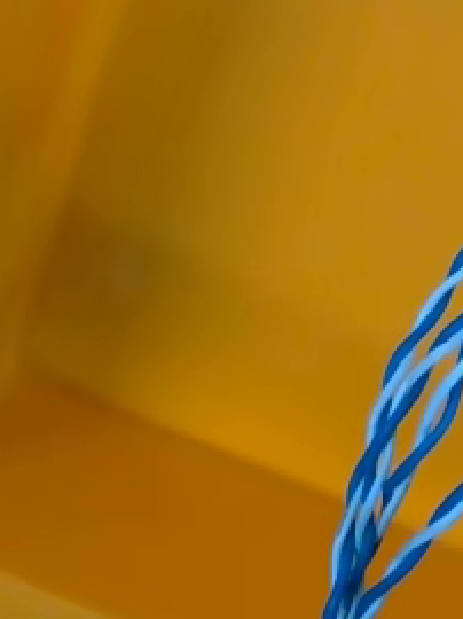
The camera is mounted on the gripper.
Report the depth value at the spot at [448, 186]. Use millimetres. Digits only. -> 210
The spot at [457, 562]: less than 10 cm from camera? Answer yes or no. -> No
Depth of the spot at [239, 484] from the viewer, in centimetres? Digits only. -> 24.5
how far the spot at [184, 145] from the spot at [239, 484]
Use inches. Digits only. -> 3.6
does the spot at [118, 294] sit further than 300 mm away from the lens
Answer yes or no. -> No
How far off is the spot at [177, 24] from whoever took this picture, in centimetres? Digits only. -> 21.1
